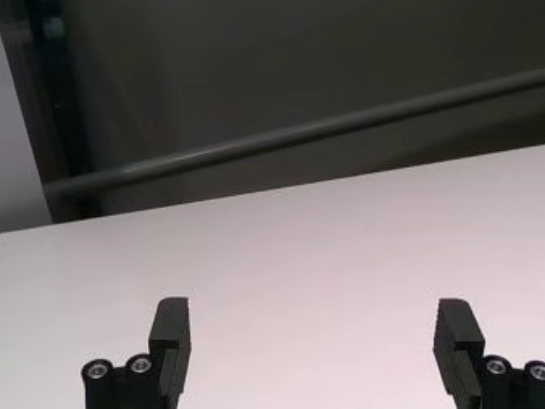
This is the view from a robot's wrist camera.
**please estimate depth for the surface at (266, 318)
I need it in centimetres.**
35.3 centimetres

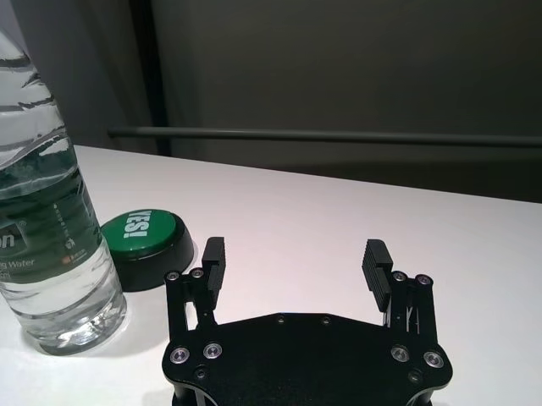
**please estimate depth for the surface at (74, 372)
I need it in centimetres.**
21.8 centimetres

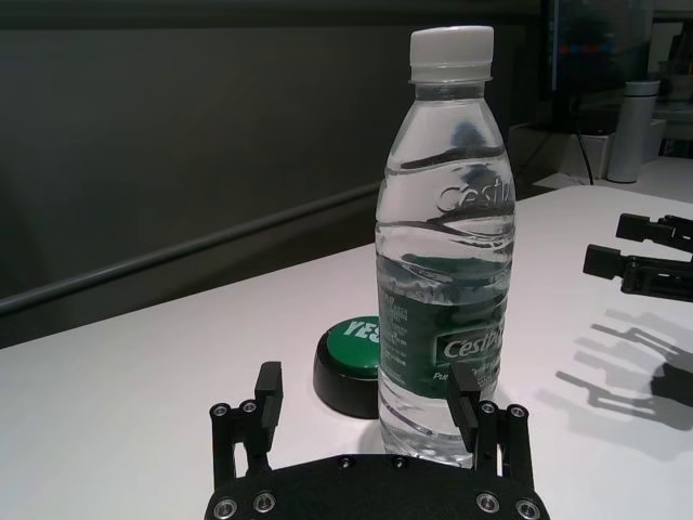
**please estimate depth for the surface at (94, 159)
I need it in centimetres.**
69.7 centimetres

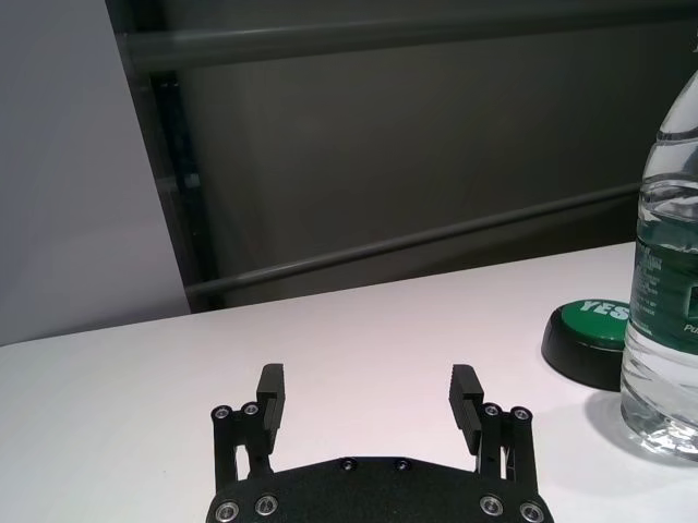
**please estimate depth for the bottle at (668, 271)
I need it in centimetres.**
20.2 centimetres

